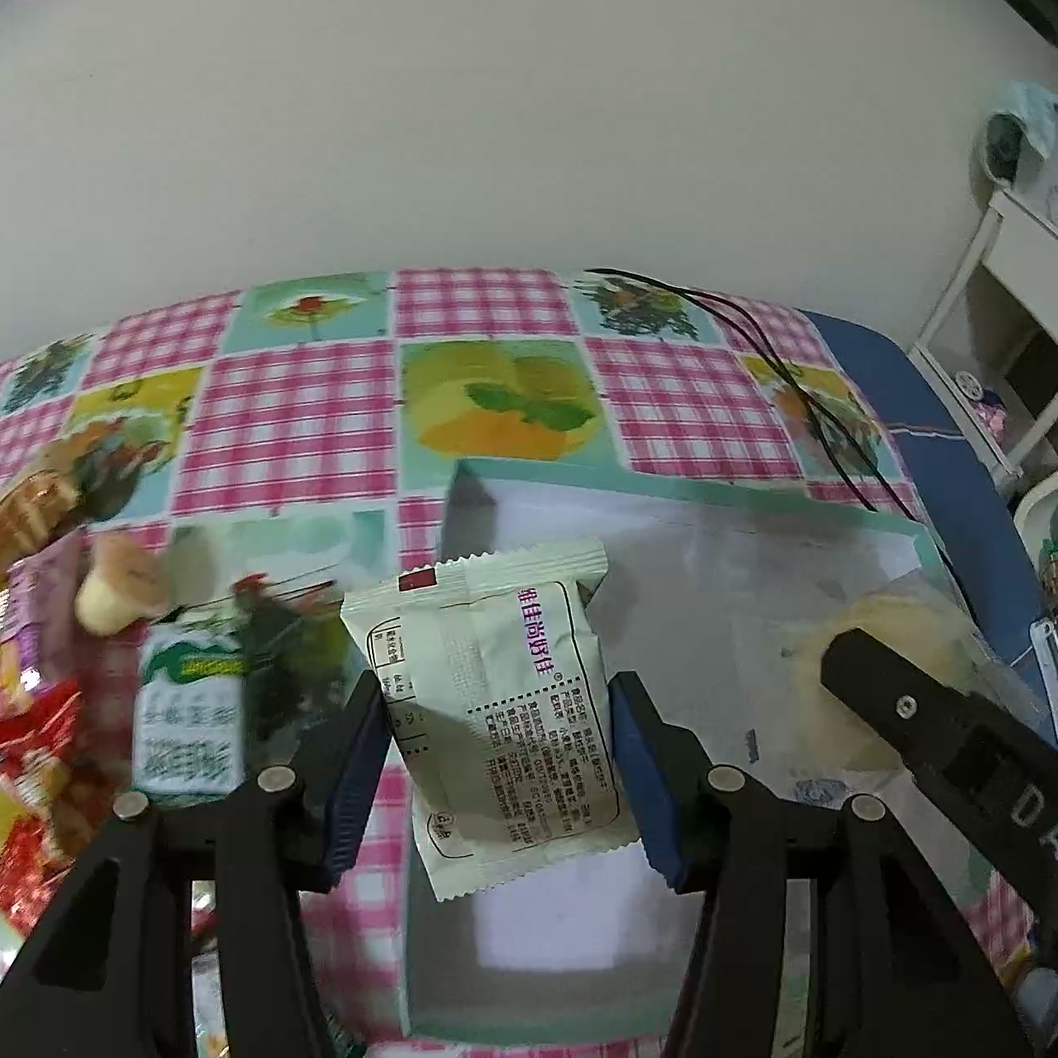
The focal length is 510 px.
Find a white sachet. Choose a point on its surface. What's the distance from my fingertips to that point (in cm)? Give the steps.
Where the fingertips would meet: pixel (494, 685), depth: about 13.1 cm
White sachet: pixel (486, 655), depth: about 10.9 cm
Forward = object depth - fingertip depth = 10.9 - 13.1 = -2.2 cm
Right of the fingertips: about -0.2 cm
Down from the fingertips: about -1.3 cm
Total distance = sqrt(forward^2 + right^2 + down^2) = sqrt((-2.2)^2 + (-0.2)^2 + (-1.3)^2) = 2.6 cm
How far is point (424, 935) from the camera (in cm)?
14.0
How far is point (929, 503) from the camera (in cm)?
28.2
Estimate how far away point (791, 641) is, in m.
0.214
